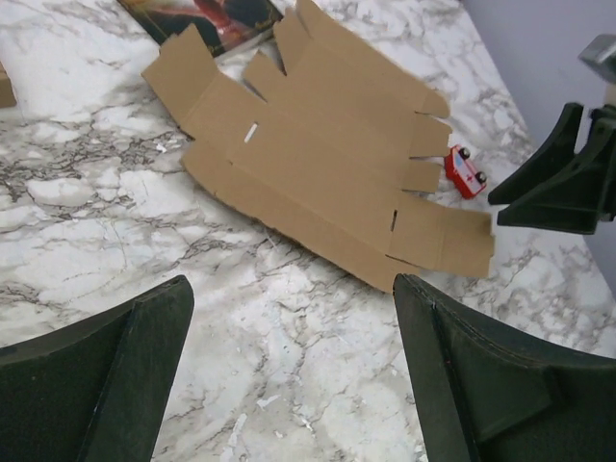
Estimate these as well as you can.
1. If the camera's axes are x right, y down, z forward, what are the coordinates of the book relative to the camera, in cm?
[-8.3, -21.9, 39.2]
